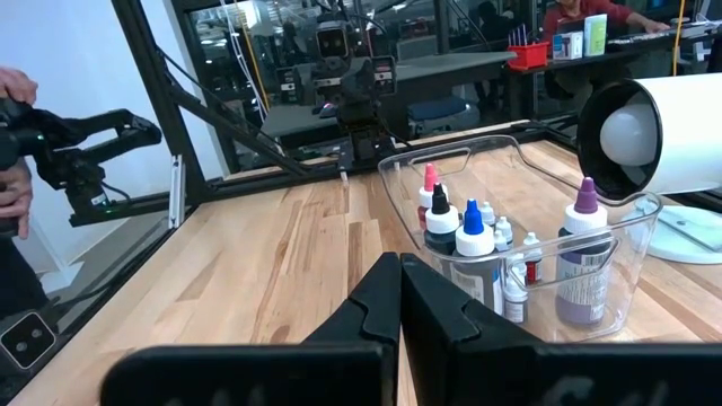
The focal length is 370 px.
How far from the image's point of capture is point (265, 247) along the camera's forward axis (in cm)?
52.6

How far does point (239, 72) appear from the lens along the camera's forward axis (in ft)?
11.071

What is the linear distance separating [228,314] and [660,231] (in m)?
0.469

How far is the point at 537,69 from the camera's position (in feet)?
8.399

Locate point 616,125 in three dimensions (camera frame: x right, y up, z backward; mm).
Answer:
(233, 73, -339)

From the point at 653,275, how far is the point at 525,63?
264.1 cm

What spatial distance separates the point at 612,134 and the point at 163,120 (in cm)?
71.2

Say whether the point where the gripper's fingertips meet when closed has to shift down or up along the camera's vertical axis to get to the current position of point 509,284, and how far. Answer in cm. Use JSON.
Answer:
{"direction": "down", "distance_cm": 4.6}

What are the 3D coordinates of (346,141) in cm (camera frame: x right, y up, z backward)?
(-4.4, 13.5, -78.8)

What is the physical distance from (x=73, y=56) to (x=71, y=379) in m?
3.128

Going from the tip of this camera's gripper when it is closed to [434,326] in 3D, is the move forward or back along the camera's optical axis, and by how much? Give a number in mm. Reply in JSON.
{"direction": "back", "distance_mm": 42}

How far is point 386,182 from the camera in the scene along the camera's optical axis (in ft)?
2.146

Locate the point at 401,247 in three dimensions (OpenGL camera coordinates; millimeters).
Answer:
(42, -54, -460)

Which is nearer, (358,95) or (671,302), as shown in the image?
(671,302)

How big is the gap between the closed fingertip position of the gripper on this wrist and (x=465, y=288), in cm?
18.6

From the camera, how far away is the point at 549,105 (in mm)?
2854

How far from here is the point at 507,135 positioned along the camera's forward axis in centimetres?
76.0

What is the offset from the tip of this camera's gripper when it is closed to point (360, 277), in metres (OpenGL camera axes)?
(-0.018, -0.065, -0.307)

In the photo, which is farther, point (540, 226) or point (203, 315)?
point (540, 226)

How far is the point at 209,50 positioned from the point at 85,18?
906 mm

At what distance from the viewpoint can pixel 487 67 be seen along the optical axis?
1.174 metres

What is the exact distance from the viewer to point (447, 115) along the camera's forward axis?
2621 millimetres

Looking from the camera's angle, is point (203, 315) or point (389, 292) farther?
point (203, 315)

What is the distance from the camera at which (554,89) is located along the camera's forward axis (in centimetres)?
281.1

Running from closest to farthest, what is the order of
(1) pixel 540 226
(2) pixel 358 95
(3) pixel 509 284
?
(3) pixel 509 284 < (1) pixel 540 226 < (2) pixel 358 95

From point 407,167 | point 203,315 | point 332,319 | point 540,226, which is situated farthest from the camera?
point 407,167

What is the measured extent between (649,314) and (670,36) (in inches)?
126.19
